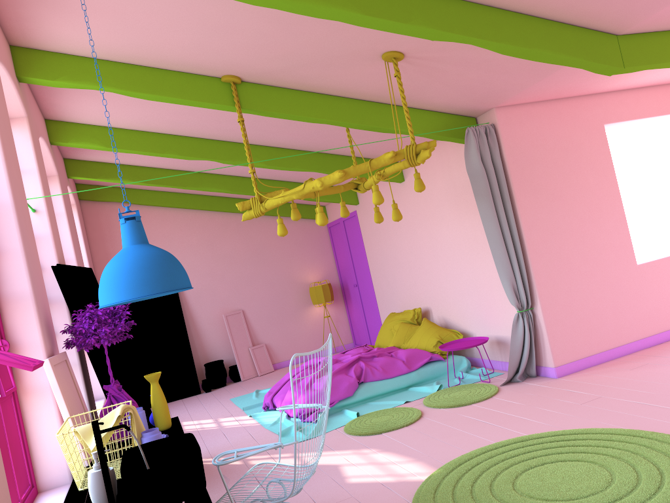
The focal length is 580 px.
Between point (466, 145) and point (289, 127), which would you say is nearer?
point (466, 145)

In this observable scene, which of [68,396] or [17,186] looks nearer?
[68,396]

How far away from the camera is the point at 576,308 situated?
627 cm

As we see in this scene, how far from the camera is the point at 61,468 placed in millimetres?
3509

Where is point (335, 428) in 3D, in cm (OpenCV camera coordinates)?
(1, 178, 609)

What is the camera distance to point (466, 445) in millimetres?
4710

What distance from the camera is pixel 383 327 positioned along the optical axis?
8.81m

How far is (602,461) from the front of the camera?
145 inches

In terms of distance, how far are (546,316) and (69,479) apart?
15.5 ft

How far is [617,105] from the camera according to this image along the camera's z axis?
6.72 m

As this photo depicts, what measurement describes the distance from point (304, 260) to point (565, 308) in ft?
20.5

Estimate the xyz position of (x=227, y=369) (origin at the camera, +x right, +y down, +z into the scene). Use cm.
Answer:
(-203, 209, 1093)

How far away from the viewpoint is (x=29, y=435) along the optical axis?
11.4ft

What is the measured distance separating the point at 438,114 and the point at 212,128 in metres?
2.73

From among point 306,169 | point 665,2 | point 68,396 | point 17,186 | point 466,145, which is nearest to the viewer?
point 68,396

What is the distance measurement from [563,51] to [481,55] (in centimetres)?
78

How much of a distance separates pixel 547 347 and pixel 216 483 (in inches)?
142

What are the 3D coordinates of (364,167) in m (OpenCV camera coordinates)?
(0.26, -0.77, 4.98)

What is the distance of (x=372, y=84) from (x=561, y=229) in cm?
259

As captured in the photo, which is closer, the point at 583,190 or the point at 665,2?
the point at 665,2

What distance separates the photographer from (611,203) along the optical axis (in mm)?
6553

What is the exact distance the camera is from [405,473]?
440 cm

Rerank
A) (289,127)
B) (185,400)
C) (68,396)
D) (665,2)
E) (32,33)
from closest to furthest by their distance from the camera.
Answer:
(68,396) < (665,2) < (32,33) < (289,127) < (185,400)
